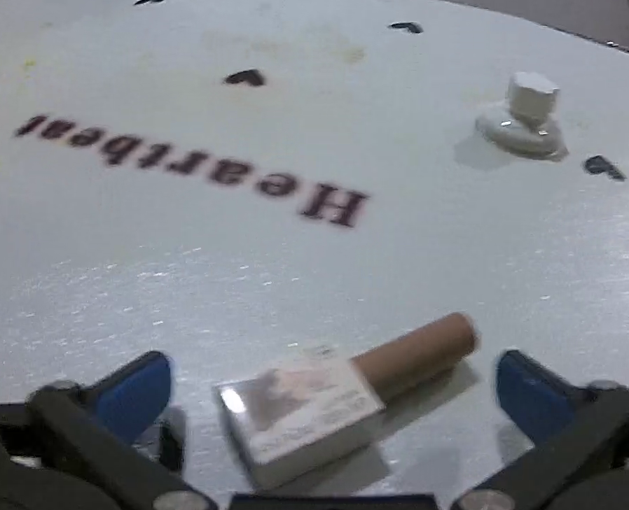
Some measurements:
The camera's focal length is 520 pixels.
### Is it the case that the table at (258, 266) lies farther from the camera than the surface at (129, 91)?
no

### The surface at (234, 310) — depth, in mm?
approximately 196 millimeters

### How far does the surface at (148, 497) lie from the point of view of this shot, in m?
approximately 0.059 meters

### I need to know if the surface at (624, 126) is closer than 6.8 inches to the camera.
no

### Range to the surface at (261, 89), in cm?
approximately 32.7 centimeters

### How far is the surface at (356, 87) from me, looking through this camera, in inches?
approximately 13.2 inches

